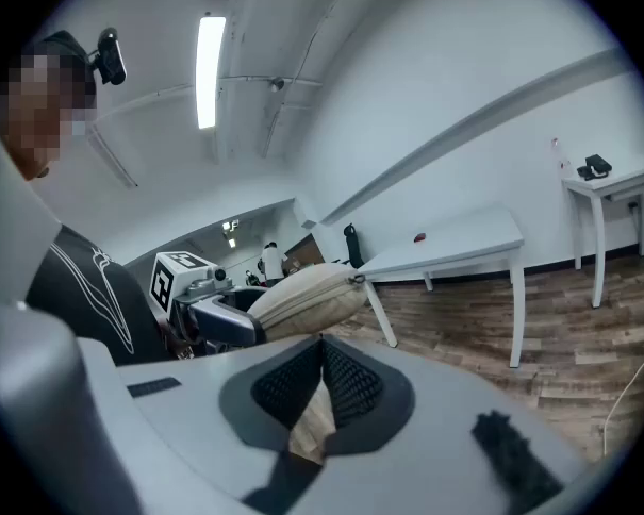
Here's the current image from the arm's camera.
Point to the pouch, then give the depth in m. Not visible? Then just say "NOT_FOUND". (x=302, y=296), 0.13 metres
